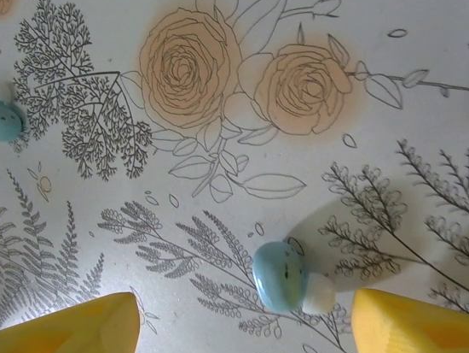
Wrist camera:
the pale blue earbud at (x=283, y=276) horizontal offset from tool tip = right 1.1 cm
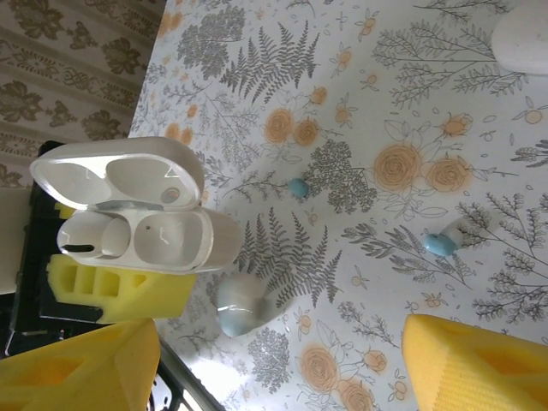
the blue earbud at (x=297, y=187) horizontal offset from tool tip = right 2.2 cm
